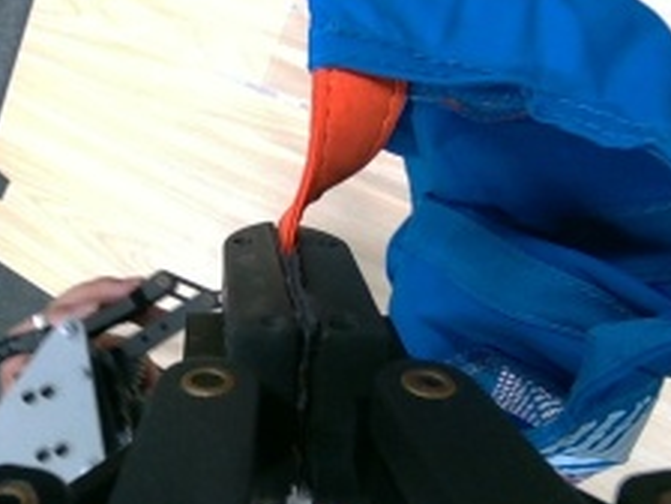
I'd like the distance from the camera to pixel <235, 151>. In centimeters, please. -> Around 46.6 centimeters.
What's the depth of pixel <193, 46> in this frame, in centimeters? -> Roughly 47.6 centimeters.
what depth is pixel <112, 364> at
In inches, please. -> Approximately 10.8 inches.
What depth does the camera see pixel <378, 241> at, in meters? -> 0.433 meters.
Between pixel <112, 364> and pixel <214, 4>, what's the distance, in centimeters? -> About 30.4 centimeters, straight-line.
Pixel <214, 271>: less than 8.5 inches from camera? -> Nope
